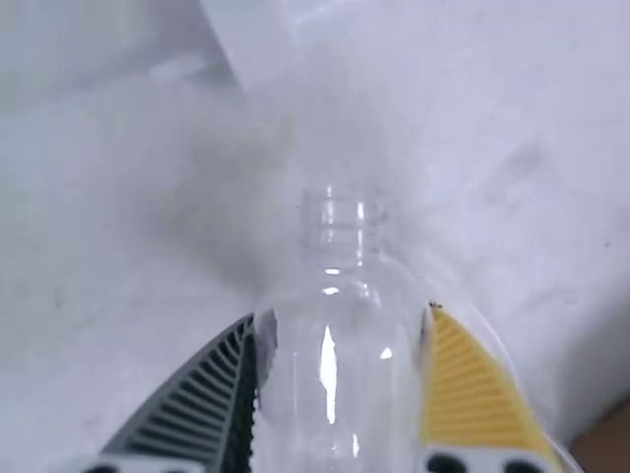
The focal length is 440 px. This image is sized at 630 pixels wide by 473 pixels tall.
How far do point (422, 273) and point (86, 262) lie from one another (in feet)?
0.33

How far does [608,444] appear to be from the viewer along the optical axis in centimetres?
15.4

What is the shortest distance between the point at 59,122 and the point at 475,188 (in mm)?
120

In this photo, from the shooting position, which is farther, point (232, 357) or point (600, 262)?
point (600, 262)

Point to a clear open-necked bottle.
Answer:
(334, 296)

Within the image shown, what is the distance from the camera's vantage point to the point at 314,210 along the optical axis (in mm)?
133

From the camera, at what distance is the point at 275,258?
0.443 feet

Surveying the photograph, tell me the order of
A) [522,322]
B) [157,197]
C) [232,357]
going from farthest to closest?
[522,322] > [157,197] > [232,357]

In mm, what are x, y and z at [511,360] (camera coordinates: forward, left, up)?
(155, -68, -43)

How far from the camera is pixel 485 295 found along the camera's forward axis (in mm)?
147

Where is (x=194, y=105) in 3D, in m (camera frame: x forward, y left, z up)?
(0.122, 0.033, 0.036)

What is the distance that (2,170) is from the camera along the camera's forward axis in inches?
4.70

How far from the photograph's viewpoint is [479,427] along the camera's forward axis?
0.281 feet

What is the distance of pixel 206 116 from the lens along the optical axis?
0.12 metres

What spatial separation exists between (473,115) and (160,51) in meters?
0.09

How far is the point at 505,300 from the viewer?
5.86 inches

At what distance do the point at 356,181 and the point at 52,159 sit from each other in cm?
8.4

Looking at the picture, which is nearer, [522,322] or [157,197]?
[157,197]
